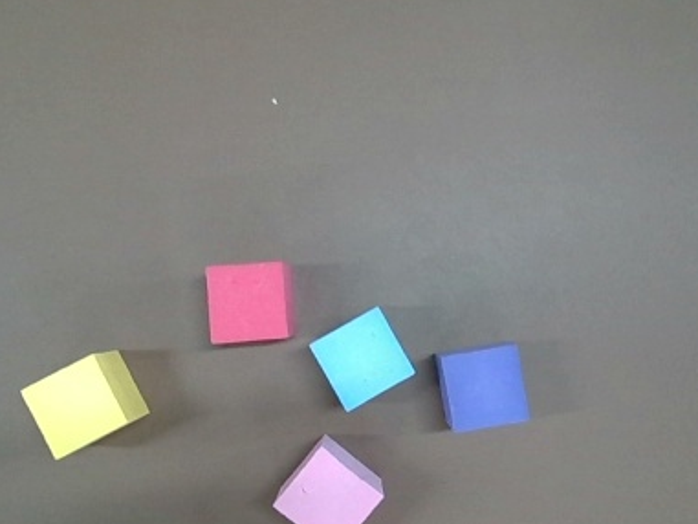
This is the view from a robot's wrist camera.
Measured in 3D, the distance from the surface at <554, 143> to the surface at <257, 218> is 261 mm.
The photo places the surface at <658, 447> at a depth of 585 mm.
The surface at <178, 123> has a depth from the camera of 614 mm.
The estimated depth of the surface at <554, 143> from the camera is 606 mm.
